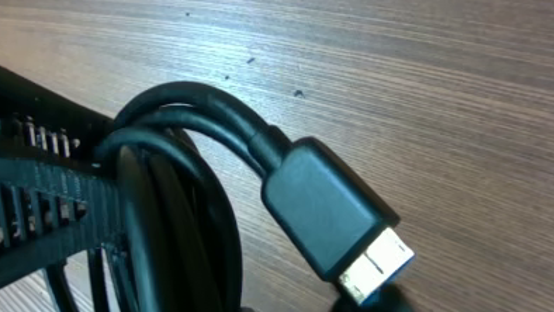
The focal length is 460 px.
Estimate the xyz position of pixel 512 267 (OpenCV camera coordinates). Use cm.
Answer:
(13.3, 6.4, 28.0)

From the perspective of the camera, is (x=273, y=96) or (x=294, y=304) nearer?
(x=294, y=304)

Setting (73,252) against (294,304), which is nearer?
(73,252)

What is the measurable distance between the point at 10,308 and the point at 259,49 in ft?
1.207

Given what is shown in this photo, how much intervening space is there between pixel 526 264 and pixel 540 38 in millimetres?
132

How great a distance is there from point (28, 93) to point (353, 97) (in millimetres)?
225

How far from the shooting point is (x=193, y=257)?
0.081m

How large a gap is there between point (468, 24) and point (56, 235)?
280 millimetres

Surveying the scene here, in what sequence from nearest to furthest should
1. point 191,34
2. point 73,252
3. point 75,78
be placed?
point 73,252 → point 191,34 → point 75,78

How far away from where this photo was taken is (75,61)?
1.471 feet

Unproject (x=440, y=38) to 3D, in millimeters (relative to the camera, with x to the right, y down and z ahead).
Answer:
(104, -76, 312)

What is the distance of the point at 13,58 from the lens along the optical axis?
49.3 centimetres

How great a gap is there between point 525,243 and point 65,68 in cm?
42.6

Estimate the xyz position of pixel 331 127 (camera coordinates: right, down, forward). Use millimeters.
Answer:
(37, -20, 333)

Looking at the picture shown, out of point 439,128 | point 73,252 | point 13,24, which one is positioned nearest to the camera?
point 73,252

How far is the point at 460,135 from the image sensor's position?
300 millimetres

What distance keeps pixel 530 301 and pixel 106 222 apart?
24.8 cm

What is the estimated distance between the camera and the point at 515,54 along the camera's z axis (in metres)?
0.295

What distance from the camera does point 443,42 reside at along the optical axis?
312 mm

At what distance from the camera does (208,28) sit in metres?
0.386

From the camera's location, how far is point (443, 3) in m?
0.315

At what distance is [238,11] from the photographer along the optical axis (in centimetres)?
37.7

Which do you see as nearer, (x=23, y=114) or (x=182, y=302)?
(x=182, y=302)
